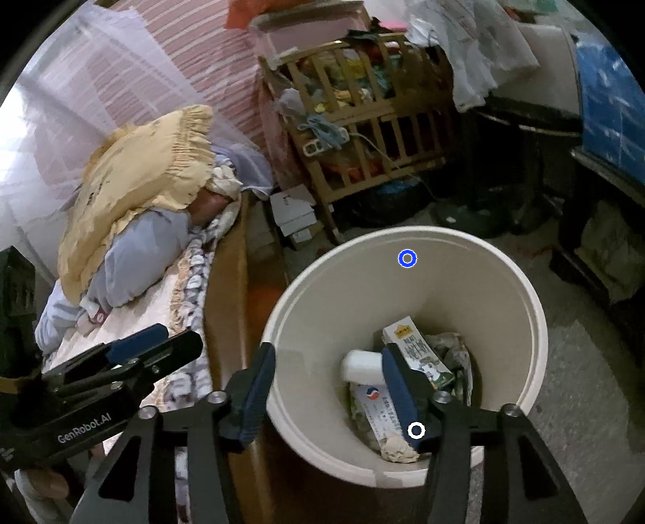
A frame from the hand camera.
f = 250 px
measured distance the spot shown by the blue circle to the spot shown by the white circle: 26 cm
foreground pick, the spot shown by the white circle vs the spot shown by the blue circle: the spot shown by the white circle
